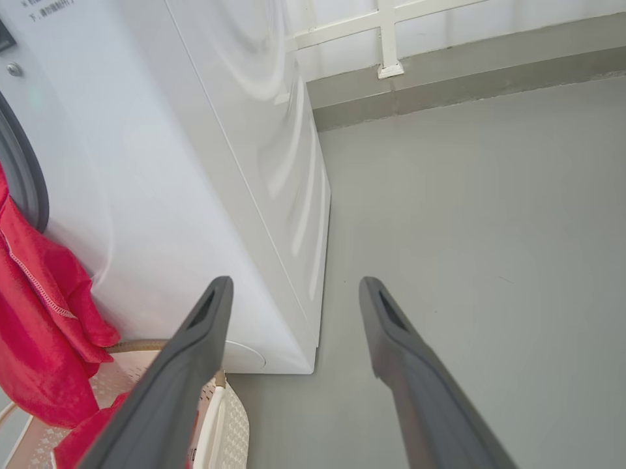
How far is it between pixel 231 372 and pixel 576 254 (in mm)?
506

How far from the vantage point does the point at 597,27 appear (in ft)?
2.719

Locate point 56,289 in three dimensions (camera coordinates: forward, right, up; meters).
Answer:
(0.284, -0.245, -0.053)

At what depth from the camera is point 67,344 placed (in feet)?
1.052

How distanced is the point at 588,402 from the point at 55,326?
0.561m

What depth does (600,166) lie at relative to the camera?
582 mm

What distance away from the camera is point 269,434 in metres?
0.394

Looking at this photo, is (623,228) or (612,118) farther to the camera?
(612,118)

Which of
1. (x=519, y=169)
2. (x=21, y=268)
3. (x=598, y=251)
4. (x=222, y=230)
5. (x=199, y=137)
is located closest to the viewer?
(x=199, y=137)

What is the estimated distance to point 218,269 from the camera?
0.272 meters

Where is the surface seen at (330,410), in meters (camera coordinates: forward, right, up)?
(0.400, 0.020, -0.218)

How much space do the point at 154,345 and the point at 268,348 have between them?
14.0 centimetres

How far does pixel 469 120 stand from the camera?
2.585 ft

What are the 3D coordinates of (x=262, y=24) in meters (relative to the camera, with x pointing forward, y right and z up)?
(0.355, -0.057, 0.237)

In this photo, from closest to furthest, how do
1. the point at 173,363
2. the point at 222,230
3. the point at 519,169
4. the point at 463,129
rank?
the point at 173,363 < the point at 222,230 < the point at 519,169 < the point at 463,129

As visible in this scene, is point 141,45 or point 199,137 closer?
point 141,45

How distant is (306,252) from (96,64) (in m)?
0.326

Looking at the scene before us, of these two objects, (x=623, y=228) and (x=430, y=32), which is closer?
(x=623, y=228)

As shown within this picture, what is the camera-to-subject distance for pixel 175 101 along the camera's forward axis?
18.2cm

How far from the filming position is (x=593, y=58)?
77.1 centimetres

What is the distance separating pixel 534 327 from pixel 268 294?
340 millimetres

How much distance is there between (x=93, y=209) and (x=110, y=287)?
9.8cm

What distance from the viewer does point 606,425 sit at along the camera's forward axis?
0.331 metres
